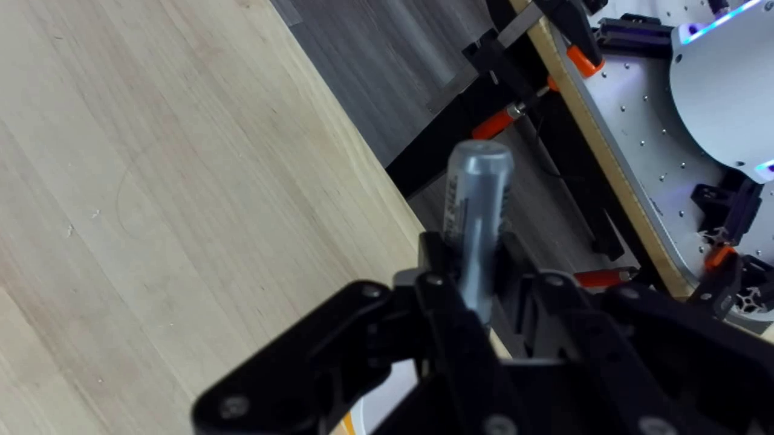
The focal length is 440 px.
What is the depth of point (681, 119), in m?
0.478
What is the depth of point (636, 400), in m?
0.076
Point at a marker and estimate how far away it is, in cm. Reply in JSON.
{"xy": [479, 171], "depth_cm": 14.4}
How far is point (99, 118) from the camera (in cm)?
27.9
